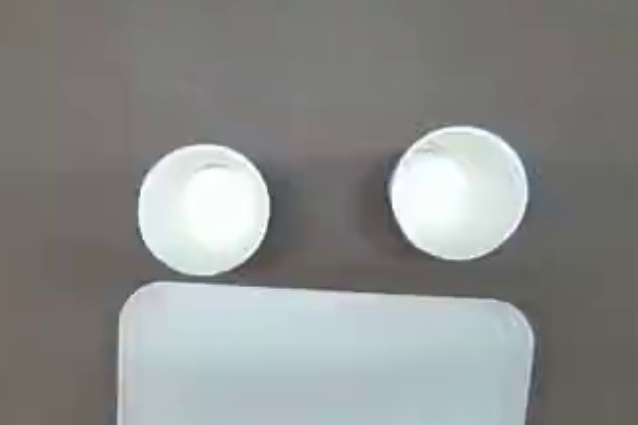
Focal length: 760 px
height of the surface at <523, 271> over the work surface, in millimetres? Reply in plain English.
Its height is 0 mm.

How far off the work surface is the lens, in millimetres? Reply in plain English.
It's 556 mm up.

